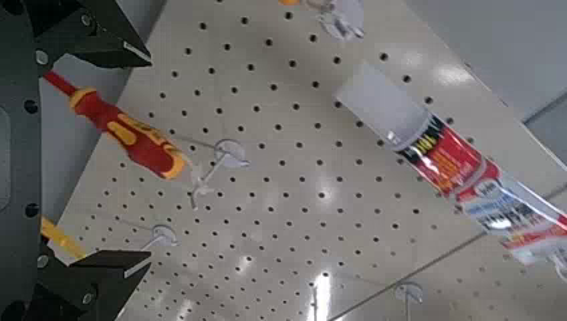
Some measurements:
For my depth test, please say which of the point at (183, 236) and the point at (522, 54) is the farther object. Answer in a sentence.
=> The more distant is the point at (183, 236).
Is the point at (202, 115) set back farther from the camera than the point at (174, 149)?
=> Yes
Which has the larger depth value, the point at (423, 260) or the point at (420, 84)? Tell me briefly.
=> Looks like the point at (423, 260).
